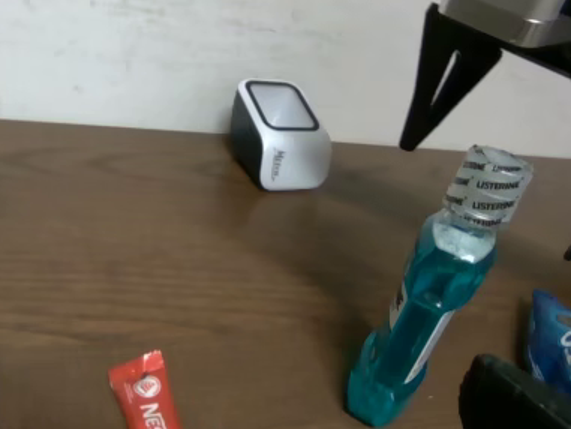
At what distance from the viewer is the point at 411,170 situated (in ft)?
2.265

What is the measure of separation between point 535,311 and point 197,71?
0.434 meters

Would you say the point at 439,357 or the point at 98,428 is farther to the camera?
the point at 439,357

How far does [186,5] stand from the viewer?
0.542m

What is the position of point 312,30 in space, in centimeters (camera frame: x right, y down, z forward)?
(3.2, -22.9, 61.1)

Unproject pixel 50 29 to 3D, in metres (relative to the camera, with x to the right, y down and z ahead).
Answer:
(-0.259, -0.204, 0.504)

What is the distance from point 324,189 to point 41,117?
0.348m

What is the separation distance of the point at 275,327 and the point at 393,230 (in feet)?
0.724

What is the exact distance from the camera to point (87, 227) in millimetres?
404

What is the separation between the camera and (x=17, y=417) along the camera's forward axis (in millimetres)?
247

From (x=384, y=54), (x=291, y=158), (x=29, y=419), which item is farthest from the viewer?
(x=384, y=54)

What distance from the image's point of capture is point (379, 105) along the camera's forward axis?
2.310 ft

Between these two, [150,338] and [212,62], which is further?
[212,62]

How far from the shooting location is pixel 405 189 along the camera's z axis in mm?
630

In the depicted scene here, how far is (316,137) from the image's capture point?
1.751 ft

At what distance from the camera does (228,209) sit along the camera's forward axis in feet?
1.598

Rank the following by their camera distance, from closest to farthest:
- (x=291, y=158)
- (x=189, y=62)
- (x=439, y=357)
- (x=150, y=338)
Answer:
1. (x=150, y=338)
2. (x=439, y=357)
3. (x=291, y=158)
4. (x=189, y=62)

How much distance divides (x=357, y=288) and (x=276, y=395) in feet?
0.473

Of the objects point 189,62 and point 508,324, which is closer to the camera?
point 508,324

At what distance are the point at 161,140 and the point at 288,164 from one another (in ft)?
0.566

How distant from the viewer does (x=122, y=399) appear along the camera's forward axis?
0.885 feet

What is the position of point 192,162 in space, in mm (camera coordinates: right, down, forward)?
(-109, -60, 556)

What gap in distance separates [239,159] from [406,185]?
22.0 cm
